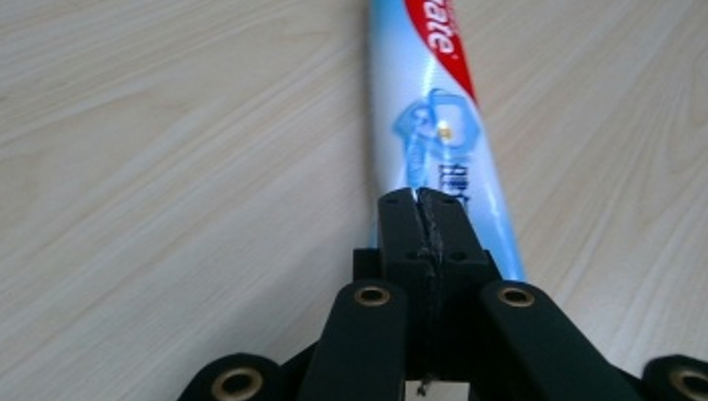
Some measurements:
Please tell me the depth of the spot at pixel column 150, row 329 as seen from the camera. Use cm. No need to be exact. 13 centimeters
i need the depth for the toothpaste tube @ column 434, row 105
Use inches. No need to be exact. 6 inches
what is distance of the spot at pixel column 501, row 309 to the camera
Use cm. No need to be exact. 7 centimeters
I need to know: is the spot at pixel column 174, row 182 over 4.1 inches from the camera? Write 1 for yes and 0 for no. 1
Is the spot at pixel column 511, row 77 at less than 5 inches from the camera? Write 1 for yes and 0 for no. 0
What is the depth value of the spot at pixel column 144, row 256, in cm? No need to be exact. 15 centimeters
